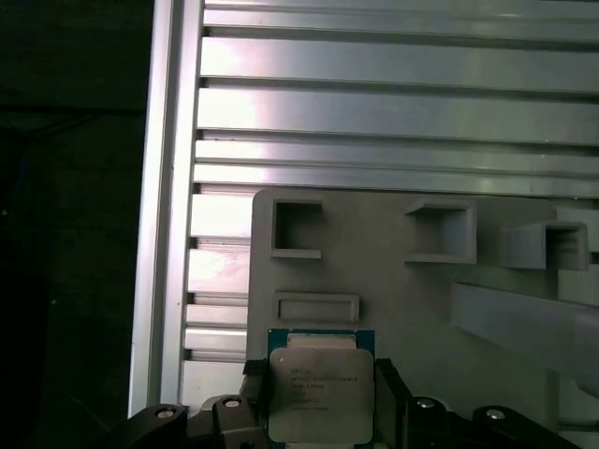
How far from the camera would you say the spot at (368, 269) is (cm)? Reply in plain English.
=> The spot at (368, 269) lies at roughly 26.1 centimetres from the camera.
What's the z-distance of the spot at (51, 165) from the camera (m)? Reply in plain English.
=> The z-distance from the camera to the spot at (51, 165) is 1.115 metres.
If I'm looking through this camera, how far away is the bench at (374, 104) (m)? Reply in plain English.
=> The bench at (374, 104) lies at roughly 0.275 metres from the camera.
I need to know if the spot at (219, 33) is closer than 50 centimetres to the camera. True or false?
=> True
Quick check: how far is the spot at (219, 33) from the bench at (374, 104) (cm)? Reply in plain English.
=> The Euclidean distance from the spot at (219, 33) to the bench at (374, 104) measures 13.0 centimetres.
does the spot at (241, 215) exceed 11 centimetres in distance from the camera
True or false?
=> True
